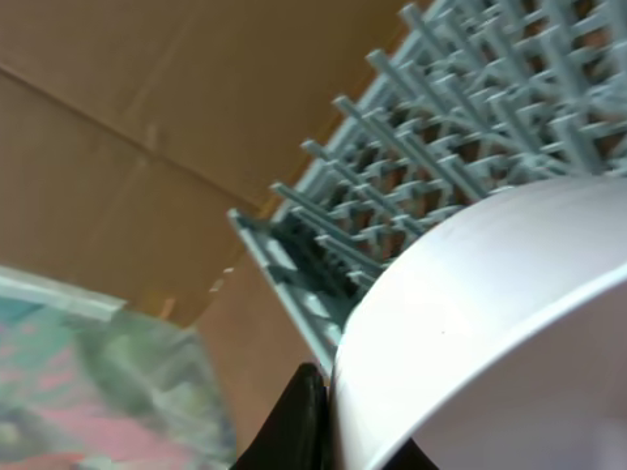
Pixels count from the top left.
### What is the distance between the camera and point column 549, row 116?
A) 0.54 m
B) 0.20 m
C) 0.13 m
D) 0.33 m
D

### Quick check: how far is point column 80, row 139 from point column 118, row 214?
A) 0.17 m
B) 0.30 m
C) 0.10 m
D) 0.53 m
C

### Note to self: check how much farther point column 118, row 214 is from the camera than point column 12, row 176.
A) 0.07 m
B) 0.02 m
C) 0.01 m
D) 0.03 m
A

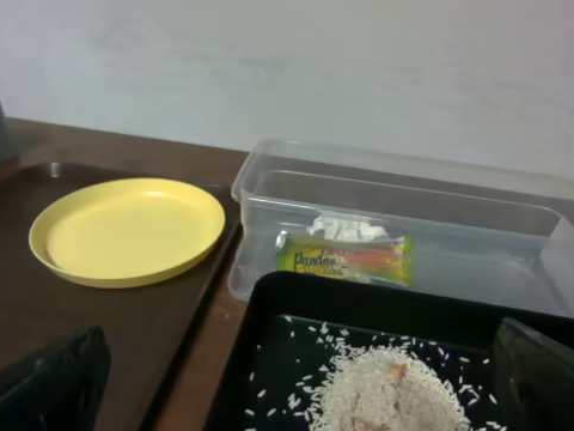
### What is the distance between the camera and the plate at column 128, row 230?
A) 0.21 m
B) 0.79 m
C) 0.41 m
D) 0.11 m
C

### Quick check: how far is the plate at column 128, row 230 from point column 109, row 77?
A) 0.23 m
B) 0.33 m
B

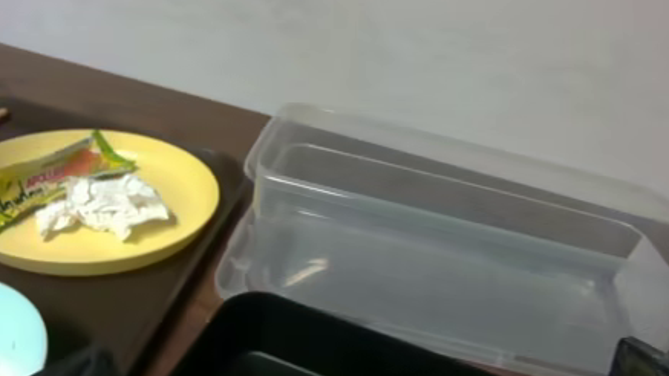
### What is the distance between the camera and point column 126, row 234?
A) 0.35 m
B) 0.22 m
A

### Quick check: how far is the plate at column 190, row 193 from point column 201, row 294?
A) 0.11 m
B) 0.07 m
A

